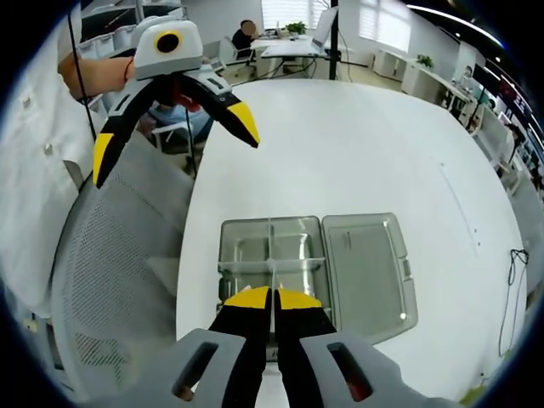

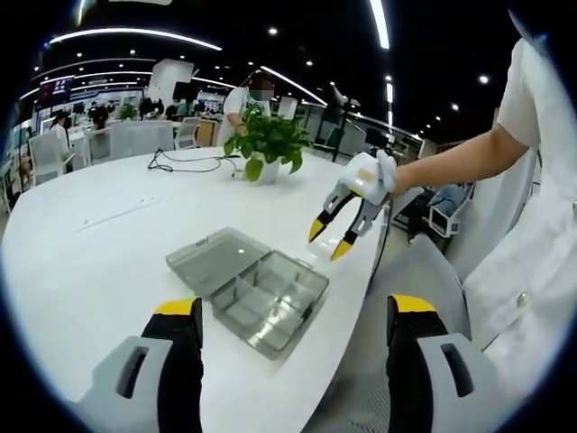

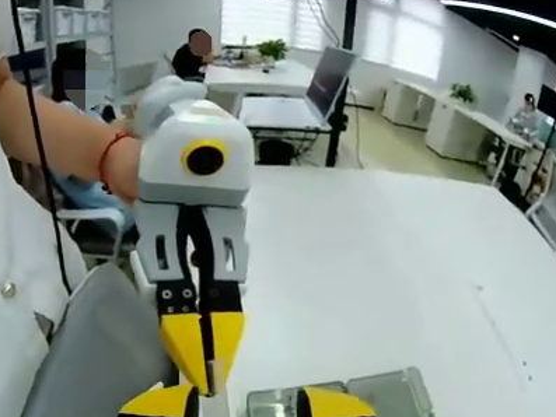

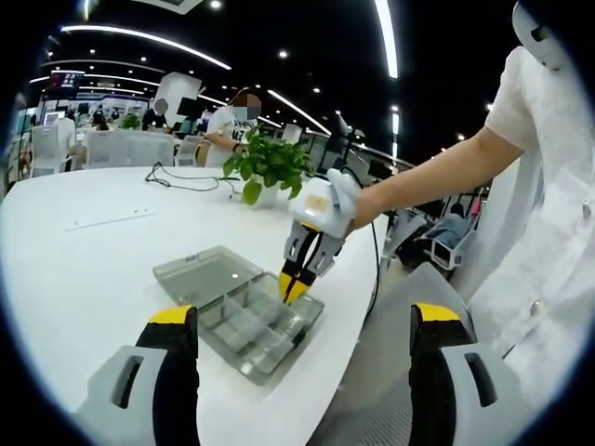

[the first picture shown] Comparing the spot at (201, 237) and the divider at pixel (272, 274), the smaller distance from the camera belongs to the divider at pixel (272, 274).
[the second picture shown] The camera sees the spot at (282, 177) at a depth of 93.6 cm.
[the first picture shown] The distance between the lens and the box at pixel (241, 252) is 23.7 cm.
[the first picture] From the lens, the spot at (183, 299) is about 20.3 cm away.
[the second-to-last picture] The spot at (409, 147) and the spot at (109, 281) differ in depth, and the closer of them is the spot at (109, 281).
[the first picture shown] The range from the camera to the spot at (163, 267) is 23.6 cm.
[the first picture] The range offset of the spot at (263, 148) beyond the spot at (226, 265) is 16.2 cm.
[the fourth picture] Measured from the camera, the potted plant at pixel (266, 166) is 68.6 cm away.
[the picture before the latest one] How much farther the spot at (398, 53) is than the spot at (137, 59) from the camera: 82.4 cm.
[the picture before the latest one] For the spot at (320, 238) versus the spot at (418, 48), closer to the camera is the spot at (320, 238).
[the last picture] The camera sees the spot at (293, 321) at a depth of 28.6 cm.
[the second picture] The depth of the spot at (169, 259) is 26.3 cm.
